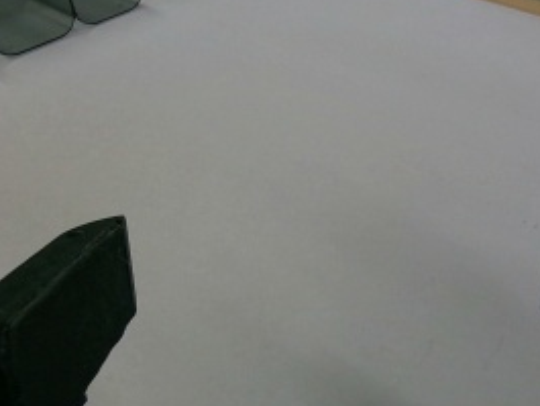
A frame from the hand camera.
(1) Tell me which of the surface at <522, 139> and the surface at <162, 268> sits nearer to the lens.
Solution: the surface at <162, 268>
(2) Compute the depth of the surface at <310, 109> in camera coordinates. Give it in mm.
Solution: approx. 249 millimetres
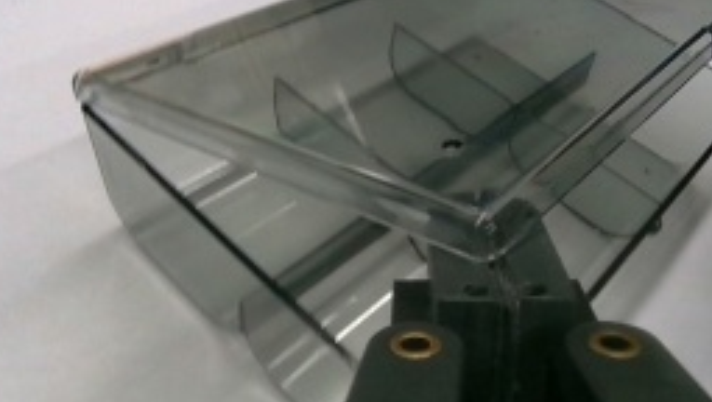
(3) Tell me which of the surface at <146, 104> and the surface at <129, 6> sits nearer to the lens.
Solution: the surface at <146, 104>
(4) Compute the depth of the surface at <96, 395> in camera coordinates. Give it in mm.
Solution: approx. 153 millimetres
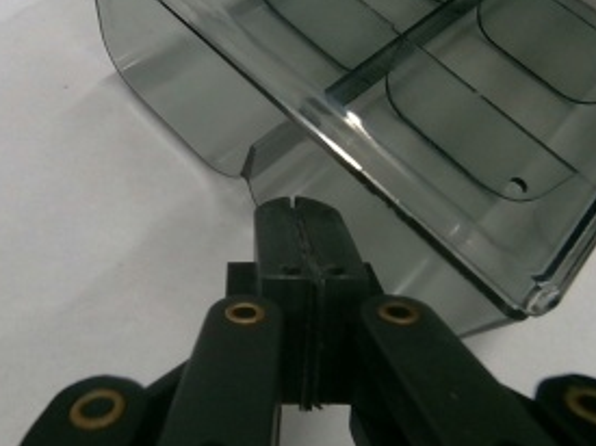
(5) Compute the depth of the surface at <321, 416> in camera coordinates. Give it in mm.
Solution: approx. 111 millimetres
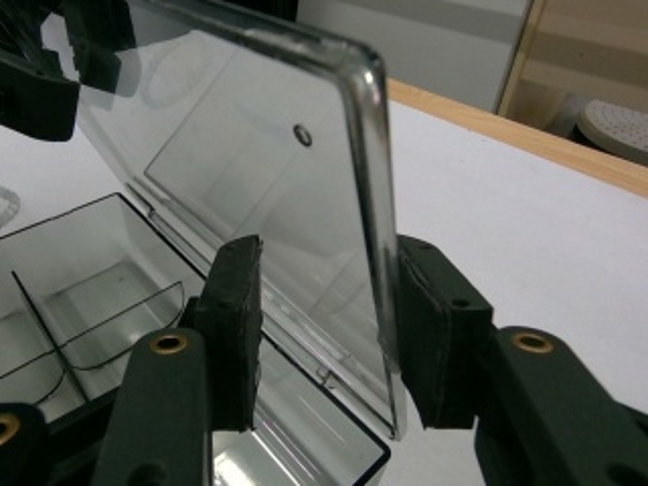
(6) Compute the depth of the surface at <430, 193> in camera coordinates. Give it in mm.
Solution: approx. 317 millimetres
